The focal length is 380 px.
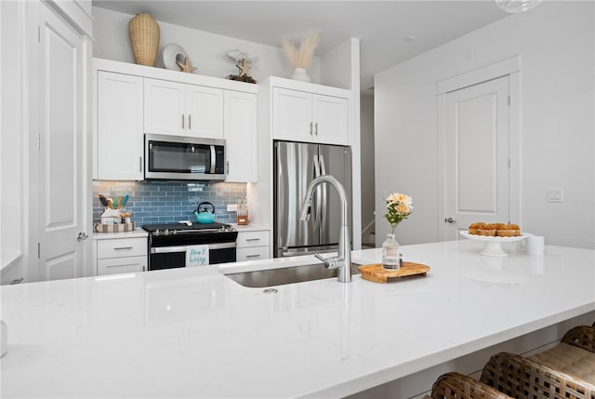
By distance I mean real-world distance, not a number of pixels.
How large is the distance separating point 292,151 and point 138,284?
2.51 metres

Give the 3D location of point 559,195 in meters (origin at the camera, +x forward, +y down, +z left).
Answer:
(3.11, -0.03, -2.16)

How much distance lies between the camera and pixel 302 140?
379cm

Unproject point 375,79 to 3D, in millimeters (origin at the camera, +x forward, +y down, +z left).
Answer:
(5164, -1647, -1066)

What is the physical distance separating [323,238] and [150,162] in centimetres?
177

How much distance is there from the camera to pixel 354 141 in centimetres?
407

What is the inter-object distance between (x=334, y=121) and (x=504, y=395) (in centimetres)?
336

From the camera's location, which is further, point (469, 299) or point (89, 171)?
point (89, 171)

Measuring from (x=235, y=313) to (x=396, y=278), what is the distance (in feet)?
2.33

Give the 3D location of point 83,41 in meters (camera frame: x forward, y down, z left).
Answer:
(2.64, -1.11, 1.50)

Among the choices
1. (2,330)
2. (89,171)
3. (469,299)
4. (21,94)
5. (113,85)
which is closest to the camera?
(2,330)

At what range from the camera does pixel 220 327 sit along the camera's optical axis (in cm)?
91

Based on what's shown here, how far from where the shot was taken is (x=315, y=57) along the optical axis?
4527 mm

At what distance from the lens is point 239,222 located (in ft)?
12.6

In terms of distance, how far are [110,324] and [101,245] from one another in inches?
87.5

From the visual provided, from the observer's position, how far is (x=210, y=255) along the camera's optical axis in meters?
3.24

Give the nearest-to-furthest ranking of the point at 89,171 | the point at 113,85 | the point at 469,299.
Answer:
the point at 469,299, the point at 89,171, the point at 113,85

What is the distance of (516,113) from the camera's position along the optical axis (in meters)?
3.46

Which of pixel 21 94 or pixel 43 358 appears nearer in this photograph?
pixel 43 358

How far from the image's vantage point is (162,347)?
79cm

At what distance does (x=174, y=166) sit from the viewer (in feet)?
11.2

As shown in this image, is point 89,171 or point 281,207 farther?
point 281,207

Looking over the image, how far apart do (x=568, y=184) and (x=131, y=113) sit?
3.70 m
